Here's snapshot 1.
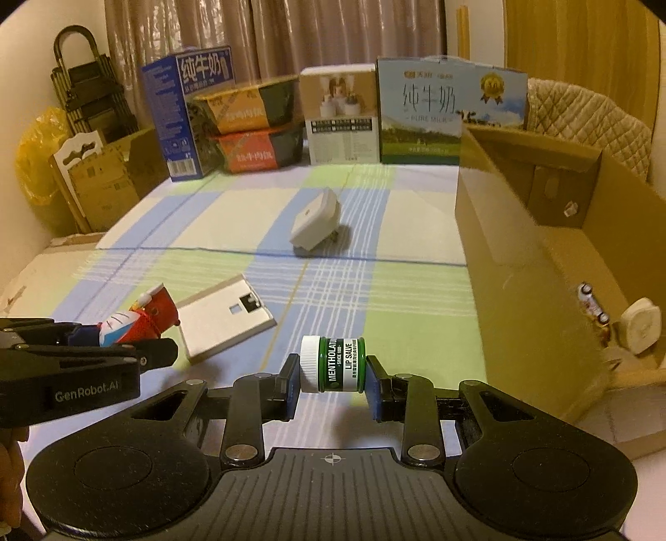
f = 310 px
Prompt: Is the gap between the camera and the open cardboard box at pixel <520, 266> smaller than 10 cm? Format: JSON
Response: {"result": false}

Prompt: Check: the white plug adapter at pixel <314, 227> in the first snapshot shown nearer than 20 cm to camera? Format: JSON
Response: {"result": false}

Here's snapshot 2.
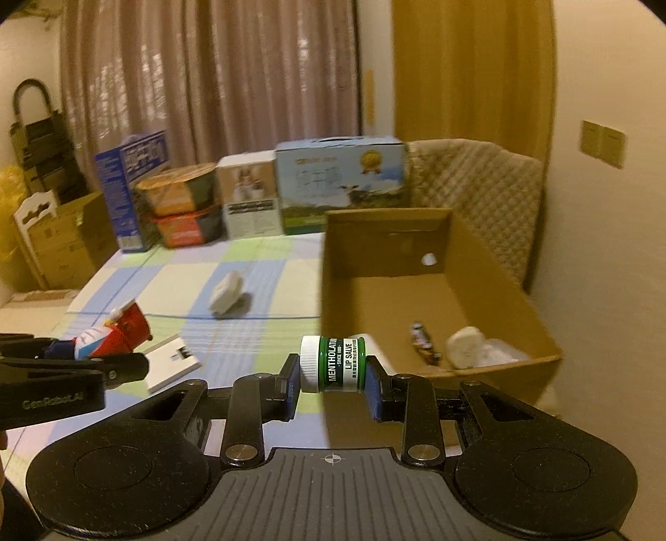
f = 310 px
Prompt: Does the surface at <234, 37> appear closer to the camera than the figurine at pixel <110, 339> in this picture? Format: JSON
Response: {"result": false}

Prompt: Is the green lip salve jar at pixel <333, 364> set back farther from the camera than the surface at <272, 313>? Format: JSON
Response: {"result": false}

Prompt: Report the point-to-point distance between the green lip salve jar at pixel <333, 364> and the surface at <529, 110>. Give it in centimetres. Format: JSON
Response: {"result_cm": 93.9}

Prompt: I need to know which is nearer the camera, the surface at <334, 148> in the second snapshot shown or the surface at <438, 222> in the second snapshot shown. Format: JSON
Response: {"result": "surface at <438, 222> in the second snapshot shown"}

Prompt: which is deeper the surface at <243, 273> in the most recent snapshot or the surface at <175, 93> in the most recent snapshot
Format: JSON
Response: {"result": "surface at <175, 93> in the most recent snapshot"}

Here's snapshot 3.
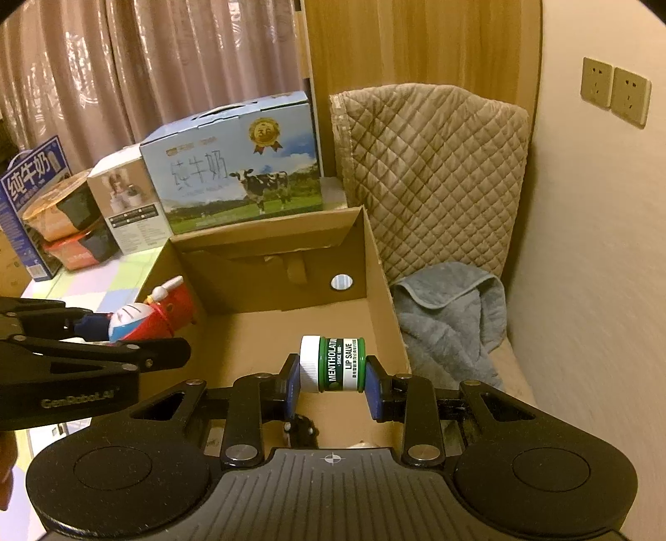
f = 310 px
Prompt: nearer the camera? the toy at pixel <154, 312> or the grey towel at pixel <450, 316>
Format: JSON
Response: {"result": "toy"}

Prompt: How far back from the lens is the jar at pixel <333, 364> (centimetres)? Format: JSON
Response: {"result_cm": 13.2}

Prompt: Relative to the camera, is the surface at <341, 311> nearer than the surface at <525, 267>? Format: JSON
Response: {"result": true}

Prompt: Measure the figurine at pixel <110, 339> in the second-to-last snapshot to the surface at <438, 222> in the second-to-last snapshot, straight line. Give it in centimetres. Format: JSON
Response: {"result_cm": 47.4}

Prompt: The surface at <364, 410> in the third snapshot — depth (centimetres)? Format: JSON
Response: {"result_cm": 28.3}

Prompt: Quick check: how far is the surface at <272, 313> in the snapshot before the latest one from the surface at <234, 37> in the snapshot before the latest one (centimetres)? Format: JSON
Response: {"result_cm": 152.3}

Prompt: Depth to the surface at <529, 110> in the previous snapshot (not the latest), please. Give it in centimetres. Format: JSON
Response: {"result_cm": 65.2}

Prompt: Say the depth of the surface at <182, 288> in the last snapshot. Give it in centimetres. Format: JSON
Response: {"result_cm": 18.5}

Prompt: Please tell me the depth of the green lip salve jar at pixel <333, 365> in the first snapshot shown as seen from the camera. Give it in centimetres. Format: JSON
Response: {"result_cm": 13.2}

